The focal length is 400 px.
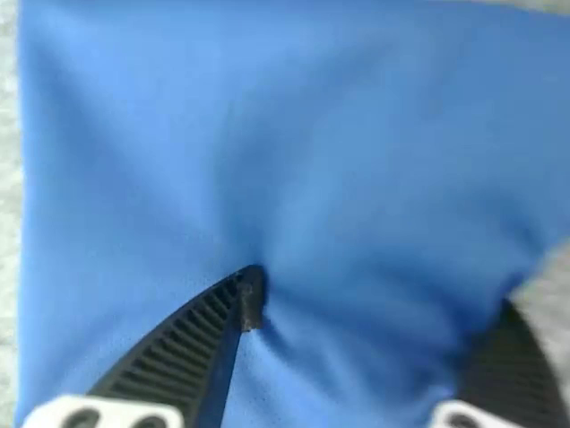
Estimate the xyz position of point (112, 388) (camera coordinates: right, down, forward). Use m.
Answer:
(-0.035, 0.035, 0.082)

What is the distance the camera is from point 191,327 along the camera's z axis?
10.1 cm

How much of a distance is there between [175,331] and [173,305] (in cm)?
4.2

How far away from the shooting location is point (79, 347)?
0.142 meters

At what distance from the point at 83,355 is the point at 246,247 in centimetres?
7.0

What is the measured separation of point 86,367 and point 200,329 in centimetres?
6.9

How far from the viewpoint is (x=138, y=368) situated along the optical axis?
0.286 feet

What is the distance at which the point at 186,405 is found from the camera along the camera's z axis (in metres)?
0.081

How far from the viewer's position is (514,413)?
77 millimetres

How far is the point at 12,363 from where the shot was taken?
0.516 feet

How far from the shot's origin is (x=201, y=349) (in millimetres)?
95

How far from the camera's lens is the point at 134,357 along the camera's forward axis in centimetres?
9.0

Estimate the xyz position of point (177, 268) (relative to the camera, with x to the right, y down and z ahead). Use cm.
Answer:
(-3.6, 1.9, 13.8)

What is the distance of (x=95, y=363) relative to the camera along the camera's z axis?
14.2cm

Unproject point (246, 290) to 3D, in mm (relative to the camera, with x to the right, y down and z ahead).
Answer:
(-12, 23, 120)
